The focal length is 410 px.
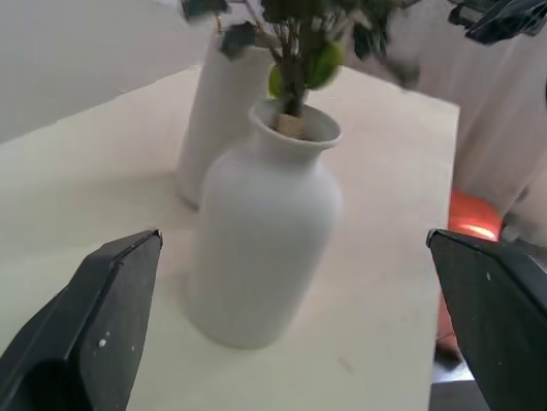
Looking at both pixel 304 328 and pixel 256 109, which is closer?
pixel 256 109

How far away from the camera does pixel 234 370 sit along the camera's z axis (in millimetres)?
236

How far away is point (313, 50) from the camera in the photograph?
0.644 ft

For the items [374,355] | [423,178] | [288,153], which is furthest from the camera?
[423,178]

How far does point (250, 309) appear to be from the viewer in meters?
0.224

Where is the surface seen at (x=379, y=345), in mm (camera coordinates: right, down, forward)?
(72, 95, 279)

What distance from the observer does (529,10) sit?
0.912ft

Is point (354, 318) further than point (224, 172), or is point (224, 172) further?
point (354, 318)

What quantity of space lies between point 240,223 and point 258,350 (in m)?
0.095

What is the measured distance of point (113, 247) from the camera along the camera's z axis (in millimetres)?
82

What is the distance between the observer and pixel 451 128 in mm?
670

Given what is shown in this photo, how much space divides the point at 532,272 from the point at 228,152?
165mm

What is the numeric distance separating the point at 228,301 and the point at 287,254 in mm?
48

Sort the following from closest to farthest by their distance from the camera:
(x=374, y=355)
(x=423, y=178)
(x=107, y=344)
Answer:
(x=107, y=344), (x=374, y=355), (x=423, y=178)

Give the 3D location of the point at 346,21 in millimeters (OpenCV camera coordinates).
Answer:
(33, -84, 188)

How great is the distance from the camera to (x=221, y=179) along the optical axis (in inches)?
8.19

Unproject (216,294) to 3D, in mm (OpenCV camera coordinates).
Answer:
(-32, 51, 229)

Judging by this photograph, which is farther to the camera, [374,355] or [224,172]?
[374,355]

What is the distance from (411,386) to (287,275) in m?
0.121

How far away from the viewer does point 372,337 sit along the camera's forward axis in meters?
0.283

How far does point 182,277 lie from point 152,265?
7.45 inches

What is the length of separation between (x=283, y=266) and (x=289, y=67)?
100 mm

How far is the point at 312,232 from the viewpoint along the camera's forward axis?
0.201 meters
